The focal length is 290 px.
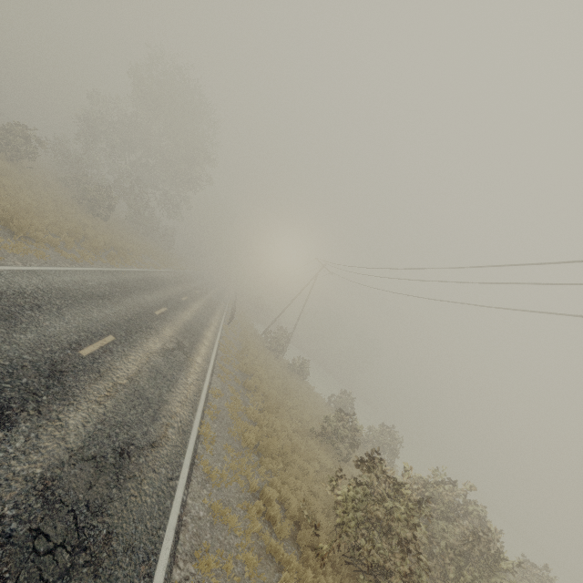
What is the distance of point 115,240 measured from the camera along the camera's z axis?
75.0 feet

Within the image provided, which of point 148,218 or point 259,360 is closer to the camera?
point 259,360

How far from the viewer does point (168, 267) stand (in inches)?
1294

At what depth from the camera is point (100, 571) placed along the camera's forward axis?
387cm

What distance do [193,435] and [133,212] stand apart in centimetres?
3418

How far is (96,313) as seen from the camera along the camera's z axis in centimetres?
1002

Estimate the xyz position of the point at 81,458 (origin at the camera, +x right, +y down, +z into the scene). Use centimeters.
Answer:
(-361, 288, 502)

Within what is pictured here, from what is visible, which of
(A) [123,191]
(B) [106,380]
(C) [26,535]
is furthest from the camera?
(A) [123,191]

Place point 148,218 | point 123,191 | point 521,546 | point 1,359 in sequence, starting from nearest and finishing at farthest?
point 1,359
point 123,191
point 148,218
point 521,546

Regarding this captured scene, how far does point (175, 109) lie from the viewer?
31797 millimetres

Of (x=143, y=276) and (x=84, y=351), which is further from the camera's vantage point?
(x=143, y=276)

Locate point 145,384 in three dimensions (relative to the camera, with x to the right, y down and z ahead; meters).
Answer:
(-4.21, 2.69, 8.39)

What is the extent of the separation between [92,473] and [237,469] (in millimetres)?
4471

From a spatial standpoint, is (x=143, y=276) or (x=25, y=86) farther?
(x=25, y=86)

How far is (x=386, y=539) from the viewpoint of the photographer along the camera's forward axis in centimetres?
777

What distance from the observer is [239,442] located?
9906mm

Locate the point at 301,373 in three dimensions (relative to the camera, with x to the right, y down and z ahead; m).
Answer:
(1.02, 7.95, 28.42)

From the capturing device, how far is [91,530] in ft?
13.8

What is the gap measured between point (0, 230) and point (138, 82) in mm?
30344

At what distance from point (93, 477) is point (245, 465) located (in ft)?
16.5

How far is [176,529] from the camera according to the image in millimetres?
5270
